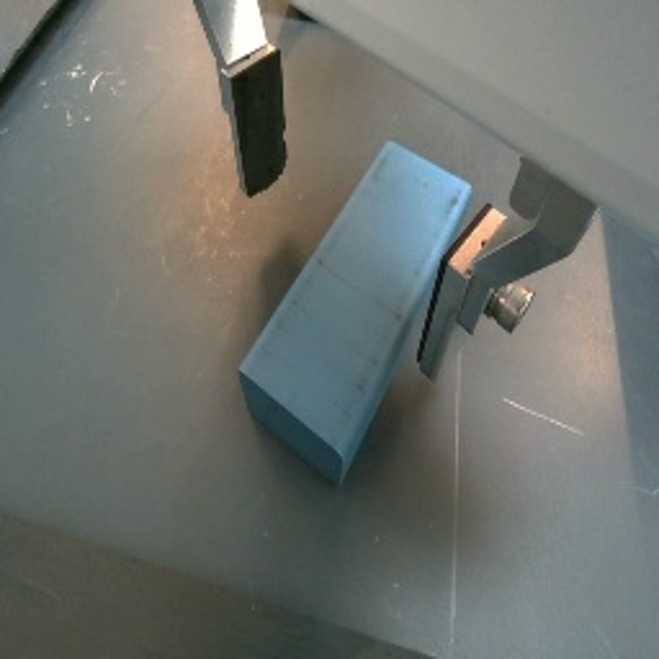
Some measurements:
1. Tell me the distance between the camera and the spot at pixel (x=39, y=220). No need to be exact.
7 inches
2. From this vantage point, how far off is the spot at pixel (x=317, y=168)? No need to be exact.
8 inches
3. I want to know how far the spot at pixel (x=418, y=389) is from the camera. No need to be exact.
6 inches
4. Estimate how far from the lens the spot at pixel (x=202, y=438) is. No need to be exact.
6 inches
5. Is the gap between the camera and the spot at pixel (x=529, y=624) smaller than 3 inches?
no
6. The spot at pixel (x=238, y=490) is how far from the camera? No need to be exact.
5 inches
